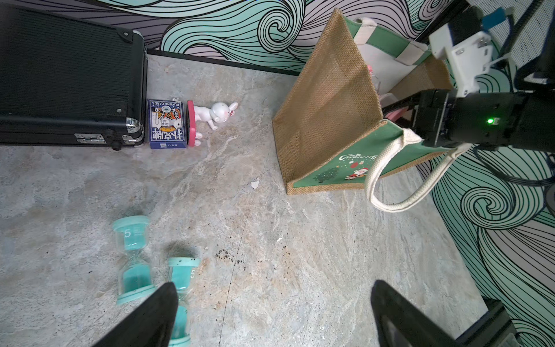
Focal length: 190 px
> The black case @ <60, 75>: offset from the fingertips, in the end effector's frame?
308 millimeters left / 85 millimeters up / 251 millimeters forward
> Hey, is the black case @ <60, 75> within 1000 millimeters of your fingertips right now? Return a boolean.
True
